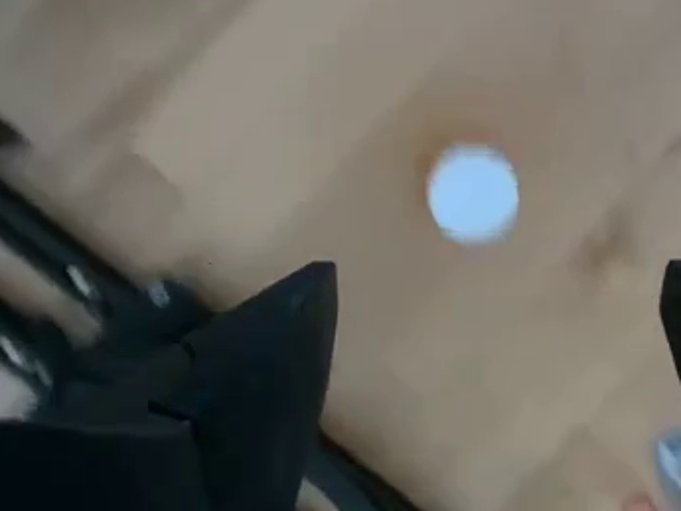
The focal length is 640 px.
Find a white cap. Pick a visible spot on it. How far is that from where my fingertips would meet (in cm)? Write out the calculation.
Where the fingertips would meet: pixel (496, 295), depth ≈ 11.0 cm
White cap: pixel (474, 188), depth ≈ 32.1 cm
Ahead = object depth - fingertip depth = 32.1 - 11.0 = 21.1 cm
Right of the fingertips ≈ 0.8 cm
Down from the fingertips ≈ -1.7 cm
Distance = sqrt(ahead^2 + right^2 + down^2) = sqrt(21.1^2 + 0.8^2 + (-1.7)^2) = 21.2 cm
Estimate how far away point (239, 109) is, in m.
0.360
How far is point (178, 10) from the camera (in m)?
0.346
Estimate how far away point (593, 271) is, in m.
0.412
